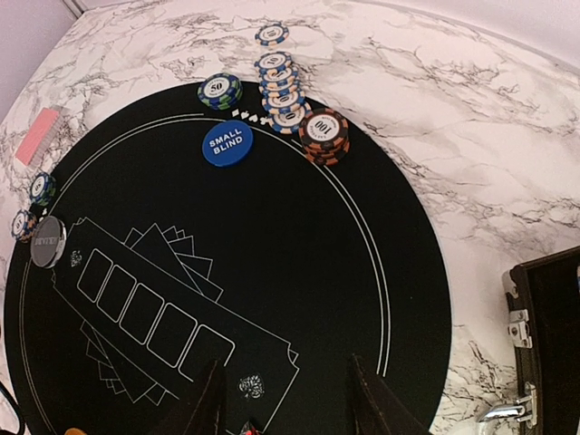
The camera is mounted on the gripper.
<question>A horizontal scan of the image sees the blue disc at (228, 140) before the marble. At which edge, right or left, does the scan finish?
Options: right | left</question>
<answer>right</answer>
<question>Rotating the image by a half turn, which half holds the marble, left or right?
Options: left | right</question>
<answer>left</answer>
